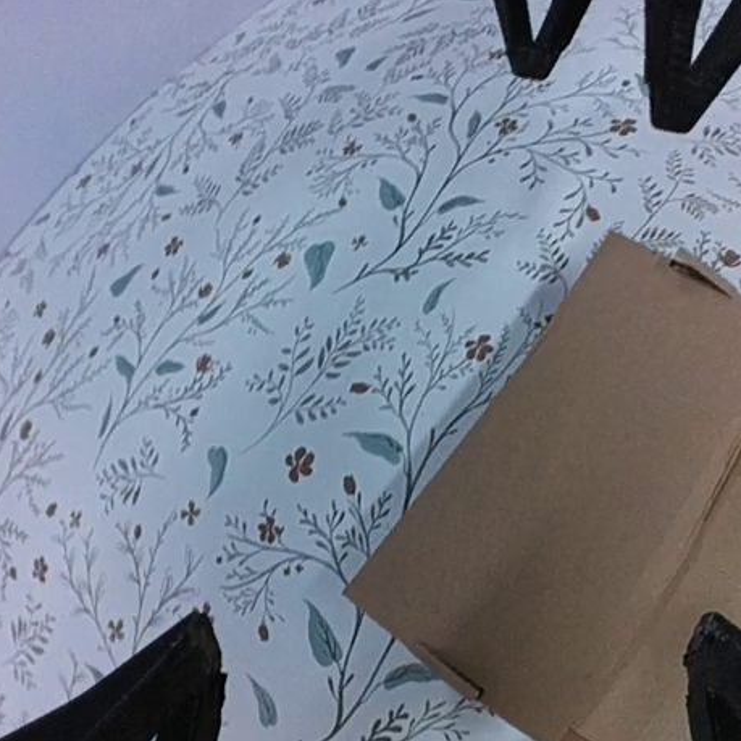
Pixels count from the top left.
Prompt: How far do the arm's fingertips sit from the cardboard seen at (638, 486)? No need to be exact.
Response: approx 10 centimetres

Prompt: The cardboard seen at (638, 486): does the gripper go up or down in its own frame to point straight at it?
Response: down

